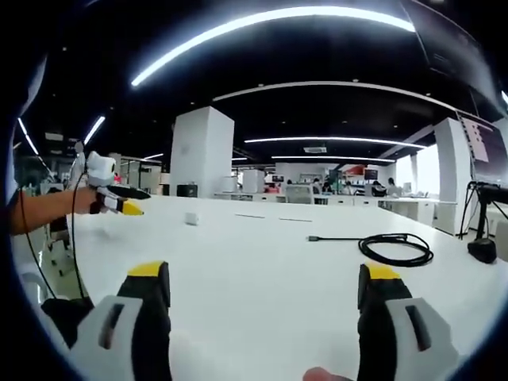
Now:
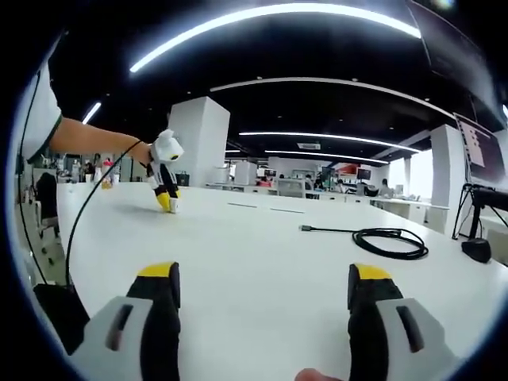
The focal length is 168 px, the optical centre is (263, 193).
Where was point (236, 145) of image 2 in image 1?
[243, 153]
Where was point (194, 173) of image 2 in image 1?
[202, 183]
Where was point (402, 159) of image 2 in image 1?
[408, 157]
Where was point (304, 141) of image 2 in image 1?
[310, 145]
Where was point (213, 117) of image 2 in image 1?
[218, 127]
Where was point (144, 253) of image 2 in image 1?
hidden
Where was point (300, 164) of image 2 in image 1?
[307, 168]
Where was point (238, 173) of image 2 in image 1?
[246, 181]
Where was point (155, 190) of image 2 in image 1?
moved
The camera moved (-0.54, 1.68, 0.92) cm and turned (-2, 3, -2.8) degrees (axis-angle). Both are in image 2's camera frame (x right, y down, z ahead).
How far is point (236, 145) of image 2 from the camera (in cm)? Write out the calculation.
Match in image 1: (243, 153)
Lens distortion: small
With the camera's turn undone = (243, 153) rotated by (2, -3, 2.8) degrees = (236, 145)
Shift in x = 236 − 236 = 0 px, too small to triangulate
Estimated depth ≈ 567.2 cm
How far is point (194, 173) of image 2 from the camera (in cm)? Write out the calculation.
Match in image 1: (202, 183)
Lens distortion: small
With the camera's turn undone = (202, 183) rotated by (2, -3, 2.8) degrees = (192, 174)
Shift in x = 192 − 194 = -2 px, too small to triangulate
Estimated depth ≈ 303.2 cm
